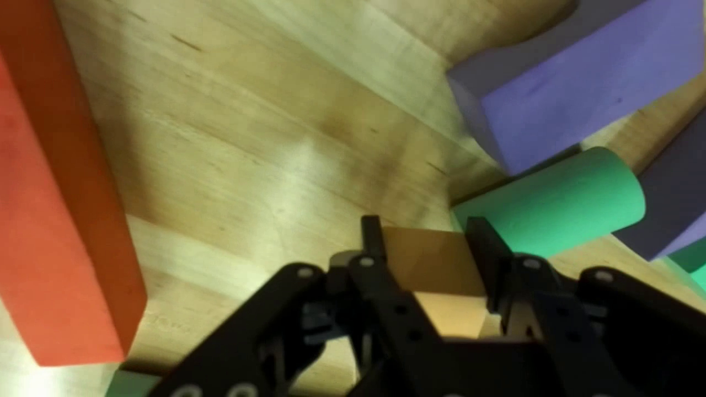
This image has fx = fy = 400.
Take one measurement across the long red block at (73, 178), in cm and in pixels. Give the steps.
Real size ≈ 13.0 cm
Opposite edges: (73, 59), (73, 365)
Size in pixels = 365 - 59 = 306 px
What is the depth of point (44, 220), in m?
0.141
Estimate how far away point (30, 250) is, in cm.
14.6
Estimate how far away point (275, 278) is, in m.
0.115
